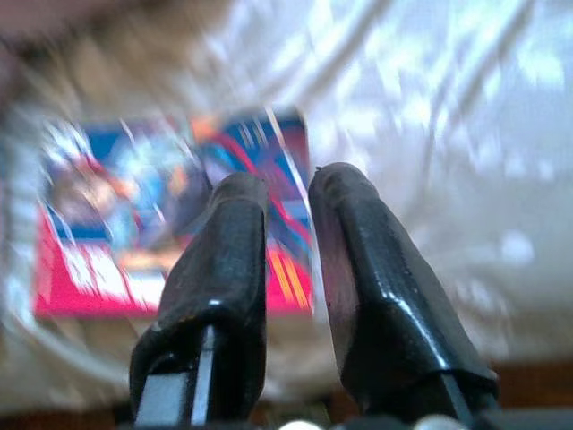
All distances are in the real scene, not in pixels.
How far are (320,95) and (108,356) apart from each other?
27.6cm

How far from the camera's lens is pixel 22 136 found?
0.301m

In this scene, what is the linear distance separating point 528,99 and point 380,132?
125 mm

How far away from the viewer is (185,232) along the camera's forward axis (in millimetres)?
273

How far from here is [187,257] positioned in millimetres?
64

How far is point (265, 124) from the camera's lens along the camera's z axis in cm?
28.3

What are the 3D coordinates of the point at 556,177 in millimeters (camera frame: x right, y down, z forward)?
(217, -27, 278)

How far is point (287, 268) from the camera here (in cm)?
26.0

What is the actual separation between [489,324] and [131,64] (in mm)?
373

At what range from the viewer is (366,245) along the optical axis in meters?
0.062

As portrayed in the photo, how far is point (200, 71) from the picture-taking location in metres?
0.306

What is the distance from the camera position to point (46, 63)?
31.4cm

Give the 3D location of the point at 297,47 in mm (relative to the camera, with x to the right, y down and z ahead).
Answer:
(13, -141, 307)

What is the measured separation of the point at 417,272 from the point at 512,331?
0.296m

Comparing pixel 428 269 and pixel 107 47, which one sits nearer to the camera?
pixel 428 269

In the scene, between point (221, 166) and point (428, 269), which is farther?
point (221, 166)

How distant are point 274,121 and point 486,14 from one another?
207 millimetres

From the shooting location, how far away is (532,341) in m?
0.294

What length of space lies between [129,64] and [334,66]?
178 mm

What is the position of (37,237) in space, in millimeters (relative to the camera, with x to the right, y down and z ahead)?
(-195, 21, 284)

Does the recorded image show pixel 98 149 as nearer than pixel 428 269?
No
